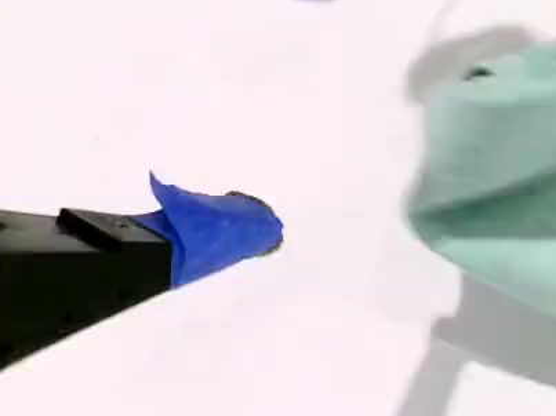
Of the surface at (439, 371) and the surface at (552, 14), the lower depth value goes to the surface at (439, 371).
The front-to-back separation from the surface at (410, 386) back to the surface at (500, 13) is 5.0 cm.
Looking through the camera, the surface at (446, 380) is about 18.7 cm away.
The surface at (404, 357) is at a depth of 19.9 cm.
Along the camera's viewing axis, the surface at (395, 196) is 23.4 cm out.
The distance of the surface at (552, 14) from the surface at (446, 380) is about 15.8 cm.
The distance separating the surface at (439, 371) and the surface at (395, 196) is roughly 7.8 cm.
